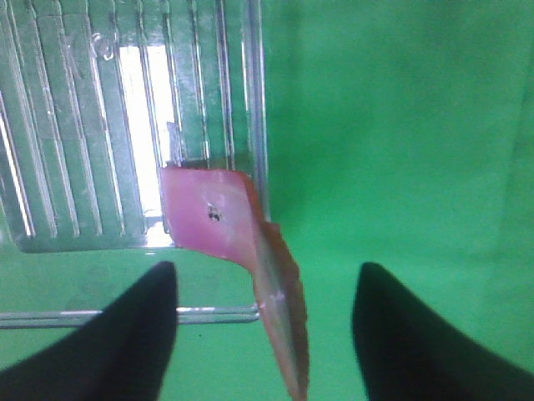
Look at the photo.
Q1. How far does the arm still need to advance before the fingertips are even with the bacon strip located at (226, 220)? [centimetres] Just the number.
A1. 6.5

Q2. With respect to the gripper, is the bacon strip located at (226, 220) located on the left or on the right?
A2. left

